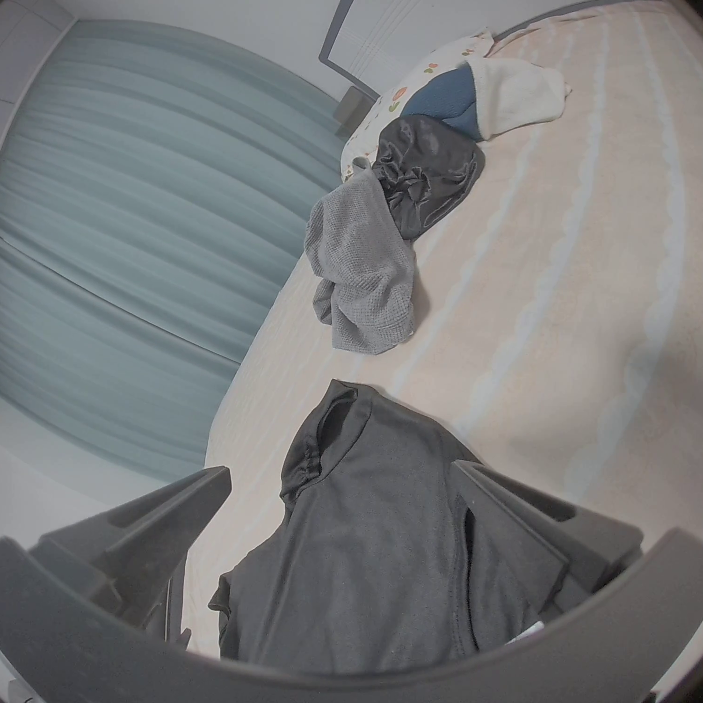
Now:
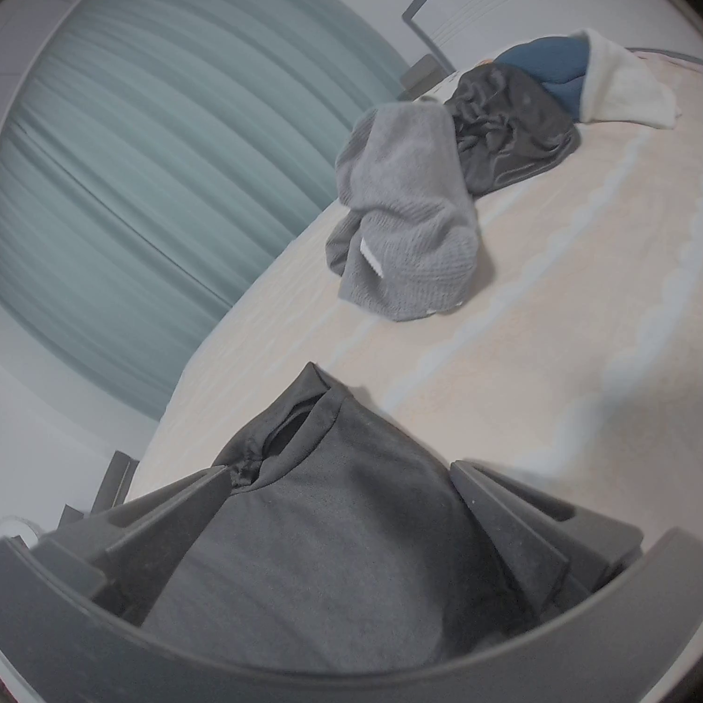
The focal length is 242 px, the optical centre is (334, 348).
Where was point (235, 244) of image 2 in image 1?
[228, 306]
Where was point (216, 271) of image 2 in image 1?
[217, 334]
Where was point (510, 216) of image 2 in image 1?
[436, 254]
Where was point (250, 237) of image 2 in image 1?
[239, 296]
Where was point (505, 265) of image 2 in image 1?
[436, 297]
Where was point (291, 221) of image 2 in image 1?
[271, 273]
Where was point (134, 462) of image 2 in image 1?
hidden
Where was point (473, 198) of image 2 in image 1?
[410, 243]
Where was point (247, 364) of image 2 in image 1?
[275, 411]
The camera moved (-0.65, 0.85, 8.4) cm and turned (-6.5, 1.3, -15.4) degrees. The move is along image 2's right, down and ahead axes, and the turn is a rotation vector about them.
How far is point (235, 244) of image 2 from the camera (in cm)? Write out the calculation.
Match in image 1: (228, 306)
Lens distortion: too large to triangulate
Depth by eye ≈ 122.3 cm
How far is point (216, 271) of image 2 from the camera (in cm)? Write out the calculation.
Match in image 1: (217, 334)
Lens distortion: too large to triangulate
Depth by eye ≈ 129.8 cm
